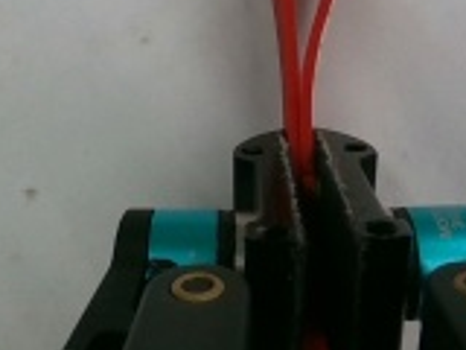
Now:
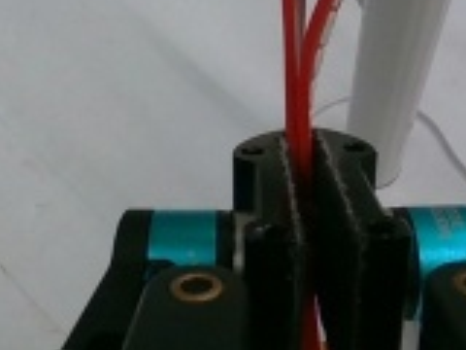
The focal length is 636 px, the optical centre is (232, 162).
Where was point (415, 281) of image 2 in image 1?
on the gripper
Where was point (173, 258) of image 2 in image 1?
on the gripper
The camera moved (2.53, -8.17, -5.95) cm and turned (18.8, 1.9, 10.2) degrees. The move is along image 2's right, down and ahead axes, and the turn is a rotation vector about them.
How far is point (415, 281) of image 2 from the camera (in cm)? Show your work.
Match in image 1: it moves with the camera, so can't triangulate
Estimated depth ≈ 8.2 cm
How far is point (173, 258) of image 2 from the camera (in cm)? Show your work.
Match in image 1: it moves with the camera, so can't triangulate
Estimated depth ≈ 8.6 cm
